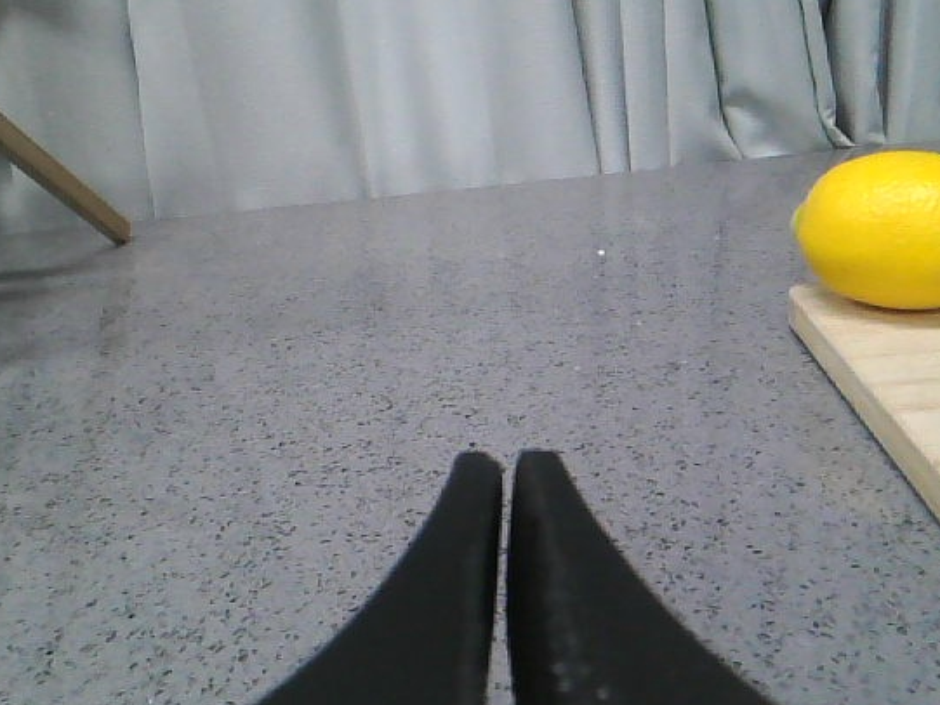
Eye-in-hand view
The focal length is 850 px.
What side-to-side motion aligns the claw with the lemon at column 918, row 228?
Options: right: 15.6 cm | left: 15.6 cm

right: 15.6 cm

How deep is the lemon at column 918, row 228 relative to the fingertips, in the gripper's pointing direction?
Options: 40.9 cm | 20.8 cm | 80.5 cm

20.8 cm

